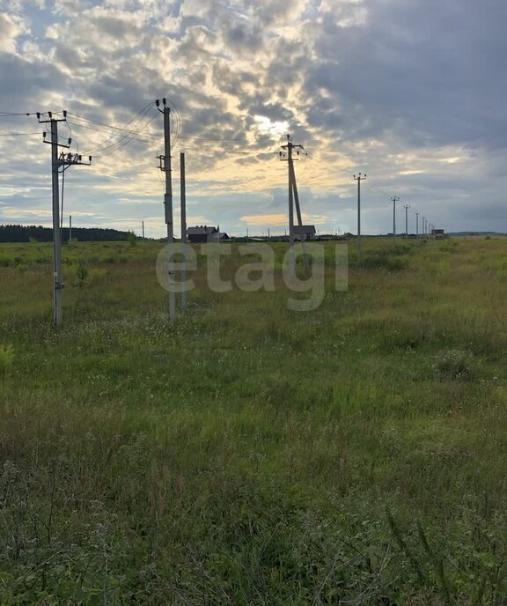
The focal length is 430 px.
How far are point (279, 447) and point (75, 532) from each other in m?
2.26

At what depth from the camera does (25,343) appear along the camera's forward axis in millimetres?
9750

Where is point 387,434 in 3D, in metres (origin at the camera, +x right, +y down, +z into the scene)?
(1.53, 1.50, 4.94)

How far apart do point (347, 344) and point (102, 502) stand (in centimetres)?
715

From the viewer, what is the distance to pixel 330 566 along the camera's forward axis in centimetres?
264

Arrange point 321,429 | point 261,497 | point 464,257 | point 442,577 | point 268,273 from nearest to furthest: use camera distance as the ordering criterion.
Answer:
1. point 442,577
2. point 261,497
3. point 321,429
4. point 268,273
5. point 464,257

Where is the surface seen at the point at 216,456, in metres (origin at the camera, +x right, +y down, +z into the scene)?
(-0.36, 1.50, 4.25)

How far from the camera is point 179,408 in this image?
19.7ft

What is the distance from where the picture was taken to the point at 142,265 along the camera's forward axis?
2889cm

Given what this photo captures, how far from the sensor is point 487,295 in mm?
15141

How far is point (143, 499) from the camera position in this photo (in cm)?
356

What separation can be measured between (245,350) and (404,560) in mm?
6772

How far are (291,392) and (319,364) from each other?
1806 mm

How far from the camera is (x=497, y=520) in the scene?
306cm

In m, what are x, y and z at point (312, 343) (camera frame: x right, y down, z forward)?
(1.34, 0.92, 9.79)

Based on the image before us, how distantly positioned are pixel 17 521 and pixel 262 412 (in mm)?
3210

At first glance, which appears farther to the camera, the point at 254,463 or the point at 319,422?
the point at 319,422

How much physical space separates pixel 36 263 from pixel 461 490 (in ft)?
106

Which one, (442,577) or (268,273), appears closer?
(442,577)

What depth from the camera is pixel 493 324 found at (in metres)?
10.6

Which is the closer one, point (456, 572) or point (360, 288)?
point (456, 572)

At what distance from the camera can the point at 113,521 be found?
3.27 m

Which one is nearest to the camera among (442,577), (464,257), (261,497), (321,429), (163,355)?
(442,577)
